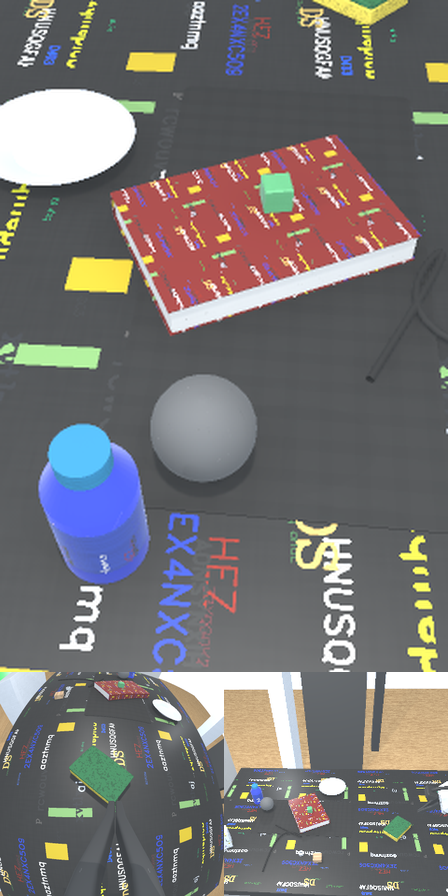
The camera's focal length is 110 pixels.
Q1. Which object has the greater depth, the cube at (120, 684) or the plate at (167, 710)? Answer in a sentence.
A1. Between the cube at (120, 684) and the plate at (167, 710), the one lying at greater depth is the plate.

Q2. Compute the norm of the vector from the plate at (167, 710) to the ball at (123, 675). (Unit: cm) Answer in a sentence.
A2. The plate at (167, 710) and the ball at (123, 675) are 32 cm apart.

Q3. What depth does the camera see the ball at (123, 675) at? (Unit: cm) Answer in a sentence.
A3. From where the picture was taken, the ball at (123, 675) is about 41 cm away.

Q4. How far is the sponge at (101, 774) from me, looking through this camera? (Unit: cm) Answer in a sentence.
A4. In camera coordinates, the sponge at (101, 774) has a depth of 22 cm.

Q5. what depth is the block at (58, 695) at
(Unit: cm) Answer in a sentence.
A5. The distance between the lens and the block at (58, 695) is 30 cm.

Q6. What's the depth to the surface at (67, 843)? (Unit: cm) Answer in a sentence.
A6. The z-distance from the camera to the surface at (67, 843) is 19 cm.

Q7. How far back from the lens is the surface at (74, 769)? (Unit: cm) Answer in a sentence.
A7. Along the camera's viewing axis, the surface at (74, 769) is 21 cm out.

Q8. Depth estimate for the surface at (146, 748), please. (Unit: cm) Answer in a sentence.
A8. The surface at (146, 748) sits 29 cm from the camera.

